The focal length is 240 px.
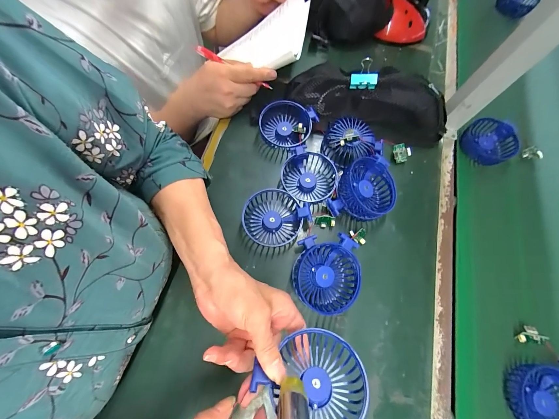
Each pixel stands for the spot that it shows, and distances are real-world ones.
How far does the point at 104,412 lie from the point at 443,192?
57.9 cm

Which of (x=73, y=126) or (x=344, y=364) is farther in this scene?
(x=344, y=364)

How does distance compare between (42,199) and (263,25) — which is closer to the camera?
(42,199)

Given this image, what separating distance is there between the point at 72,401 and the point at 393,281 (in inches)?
15.47

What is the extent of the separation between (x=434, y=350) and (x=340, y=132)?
1.170 feet

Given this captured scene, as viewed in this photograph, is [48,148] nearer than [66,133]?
Yes

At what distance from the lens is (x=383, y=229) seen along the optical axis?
0.389m

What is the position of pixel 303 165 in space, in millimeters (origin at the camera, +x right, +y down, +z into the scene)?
(41, -76, 420)

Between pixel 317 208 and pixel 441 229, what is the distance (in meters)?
0.201

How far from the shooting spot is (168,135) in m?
0.316

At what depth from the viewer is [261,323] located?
0.708 ft

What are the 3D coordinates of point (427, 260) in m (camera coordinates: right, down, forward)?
(0.230, 0.080, 0.375)

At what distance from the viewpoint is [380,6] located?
0.455 metres

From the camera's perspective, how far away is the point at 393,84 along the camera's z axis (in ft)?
1.261

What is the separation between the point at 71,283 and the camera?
0.640 feet

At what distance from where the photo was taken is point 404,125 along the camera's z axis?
43.5 centimetres

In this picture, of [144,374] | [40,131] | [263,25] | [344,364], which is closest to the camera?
[40,131]

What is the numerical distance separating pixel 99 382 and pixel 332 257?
11.42 inches

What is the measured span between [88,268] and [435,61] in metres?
0.707

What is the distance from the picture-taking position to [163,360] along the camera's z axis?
31.6 cm

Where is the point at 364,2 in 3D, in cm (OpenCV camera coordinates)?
(16.2, -39.5, 46.1)

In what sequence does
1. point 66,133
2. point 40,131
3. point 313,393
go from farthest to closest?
1. point 313,393
2. point 66,133
3. point 40,131

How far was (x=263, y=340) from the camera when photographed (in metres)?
0.220
